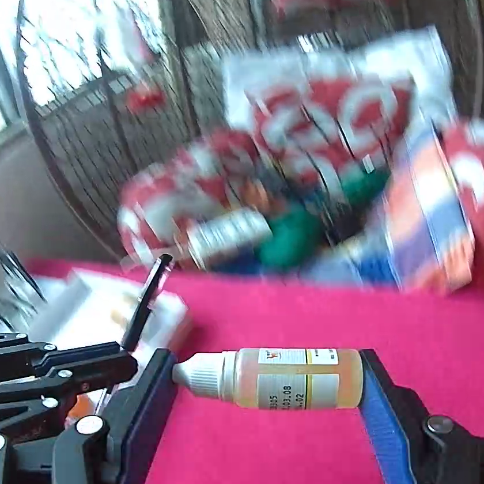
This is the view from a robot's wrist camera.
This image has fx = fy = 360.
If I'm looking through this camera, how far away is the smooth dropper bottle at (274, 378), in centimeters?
10 centimeters

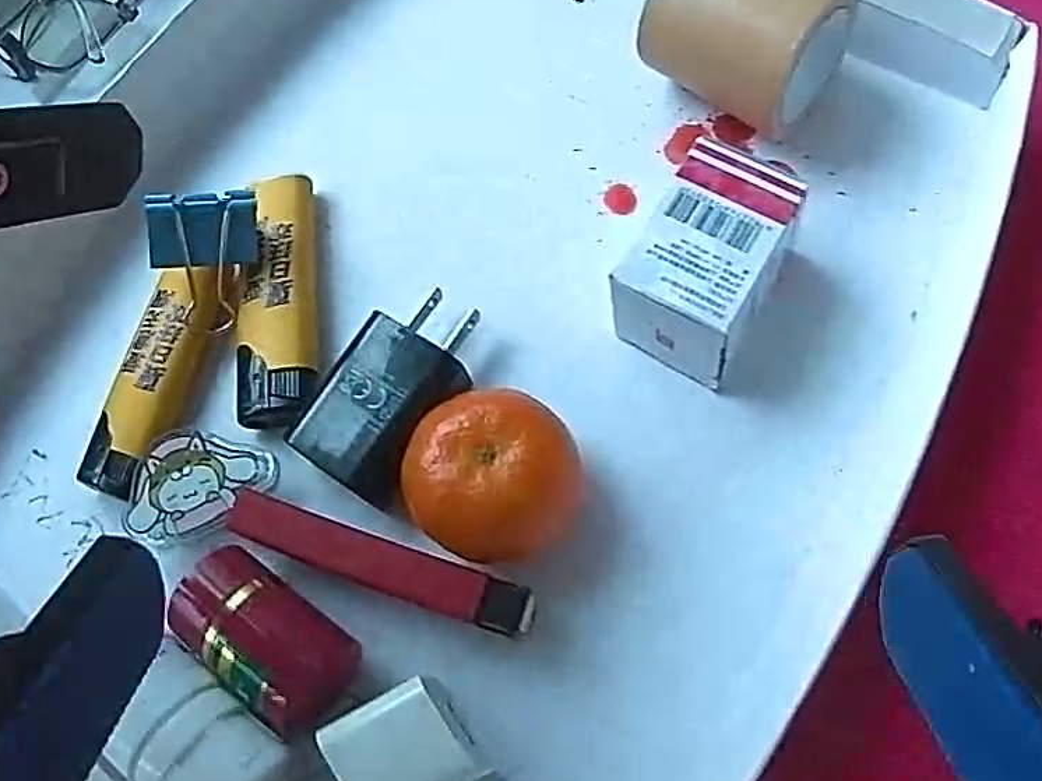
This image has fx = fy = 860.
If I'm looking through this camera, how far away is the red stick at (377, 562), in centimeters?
19 centimeters

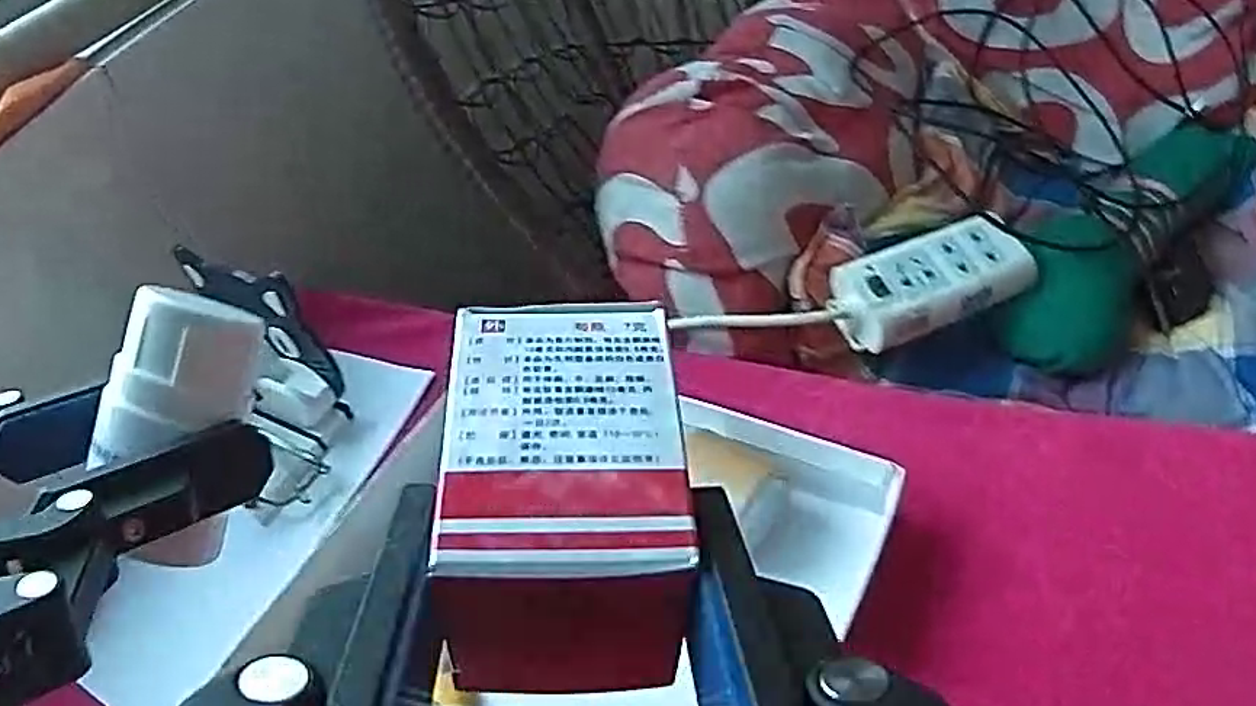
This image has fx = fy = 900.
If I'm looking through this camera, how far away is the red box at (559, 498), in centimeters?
10 centimeters

